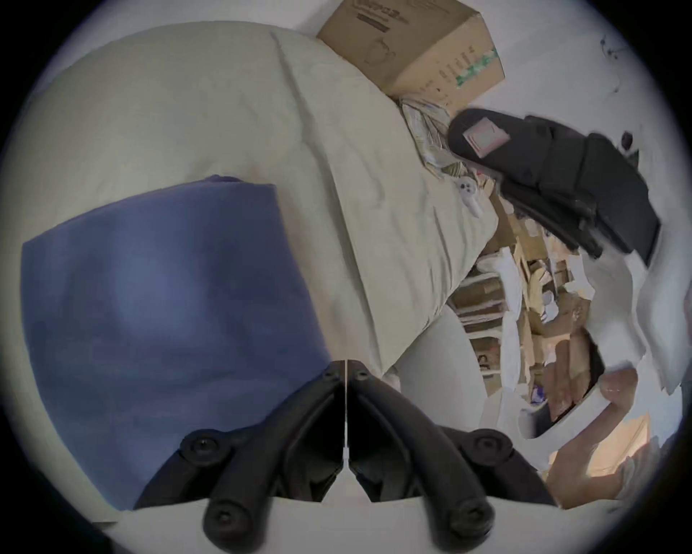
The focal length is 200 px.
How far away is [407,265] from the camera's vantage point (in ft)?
0.820

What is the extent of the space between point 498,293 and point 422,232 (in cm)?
82.3

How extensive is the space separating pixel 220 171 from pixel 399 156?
32.9 cm

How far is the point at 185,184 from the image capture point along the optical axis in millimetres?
120

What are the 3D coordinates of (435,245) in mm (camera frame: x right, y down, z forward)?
(145, -53, 310)

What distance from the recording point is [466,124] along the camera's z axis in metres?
0.075

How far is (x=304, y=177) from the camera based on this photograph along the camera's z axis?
0.638 feet

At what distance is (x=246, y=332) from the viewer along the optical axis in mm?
123

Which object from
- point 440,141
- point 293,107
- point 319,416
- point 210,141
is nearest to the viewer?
point 319,416

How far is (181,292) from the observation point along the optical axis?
10.4 cm

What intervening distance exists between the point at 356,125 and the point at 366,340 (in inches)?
13.55

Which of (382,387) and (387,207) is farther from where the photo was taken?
(387,207)

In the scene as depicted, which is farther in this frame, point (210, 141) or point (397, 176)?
point (397, 176)

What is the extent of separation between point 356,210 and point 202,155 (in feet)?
0.564

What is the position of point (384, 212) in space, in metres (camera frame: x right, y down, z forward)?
(0.048, -0.084, 0.252)

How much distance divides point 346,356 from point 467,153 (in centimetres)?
17.0

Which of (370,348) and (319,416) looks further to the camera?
(370,348)

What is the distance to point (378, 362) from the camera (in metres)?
0.184

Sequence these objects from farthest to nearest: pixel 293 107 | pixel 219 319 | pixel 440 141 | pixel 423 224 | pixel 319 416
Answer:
pixel 440 141 > pixel 423 224 > pixel 293 107 > pixel 219 319 > pixel 319 416

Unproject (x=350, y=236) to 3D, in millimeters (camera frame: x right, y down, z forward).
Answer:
(4, -43, 206)

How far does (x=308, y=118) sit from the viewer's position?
229mm

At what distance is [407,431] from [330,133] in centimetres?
32.0

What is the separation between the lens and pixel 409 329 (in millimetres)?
227
